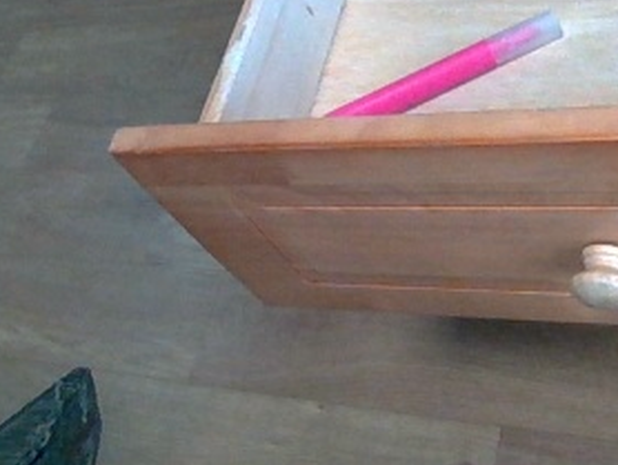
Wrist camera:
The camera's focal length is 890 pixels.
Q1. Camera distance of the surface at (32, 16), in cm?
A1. I'd estimate 119cm.

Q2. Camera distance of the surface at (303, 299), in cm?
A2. I'd estimate 44cm.

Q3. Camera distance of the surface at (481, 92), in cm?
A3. I'd estimate 43cm.

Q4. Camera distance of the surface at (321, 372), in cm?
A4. I'd estimate 74cm.

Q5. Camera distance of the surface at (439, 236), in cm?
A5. I'd estimate 35cm.

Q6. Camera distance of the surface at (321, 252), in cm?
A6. I'd estimate 39cm.

